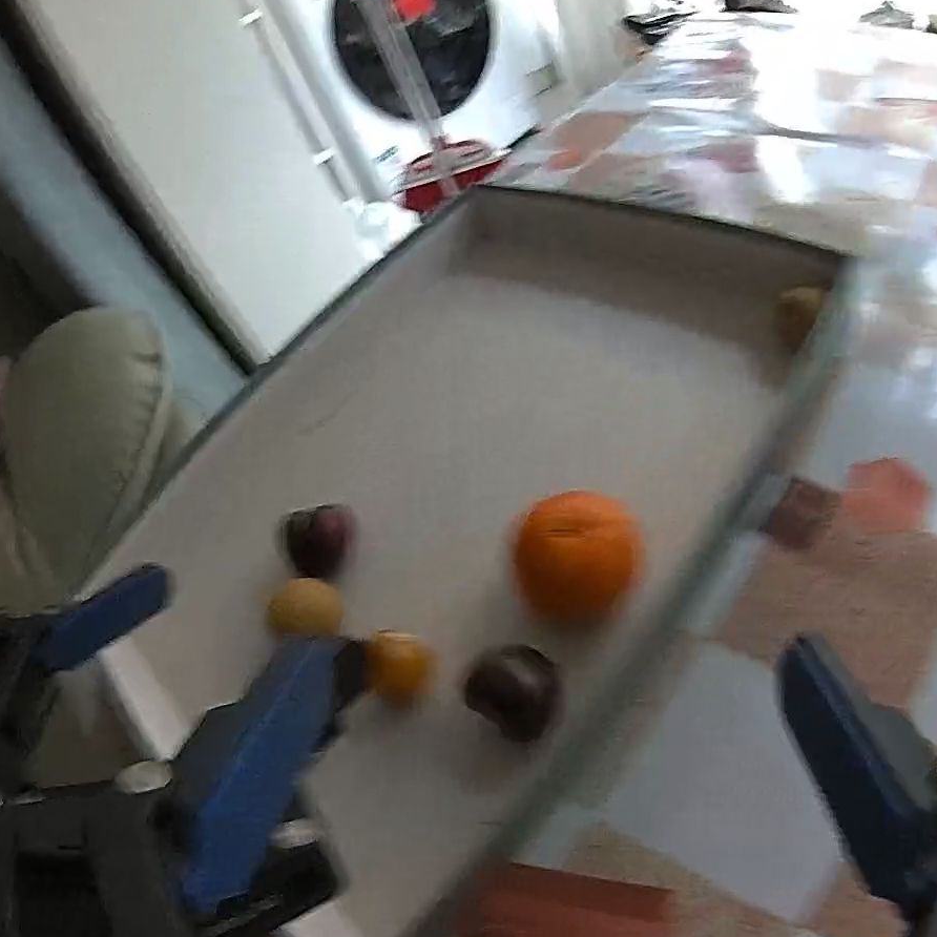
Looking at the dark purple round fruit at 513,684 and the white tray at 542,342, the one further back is the white tray.
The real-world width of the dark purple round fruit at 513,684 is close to 0.027 m.
